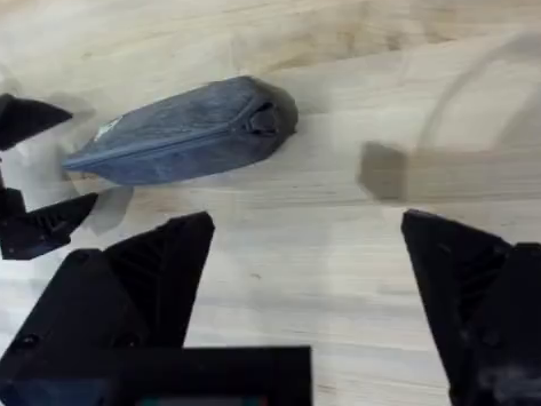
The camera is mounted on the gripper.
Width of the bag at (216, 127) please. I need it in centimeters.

8.2 centimeters

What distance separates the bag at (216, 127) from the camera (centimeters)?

35.7 centimeters

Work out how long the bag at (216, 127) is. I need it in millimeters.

237 millimeters

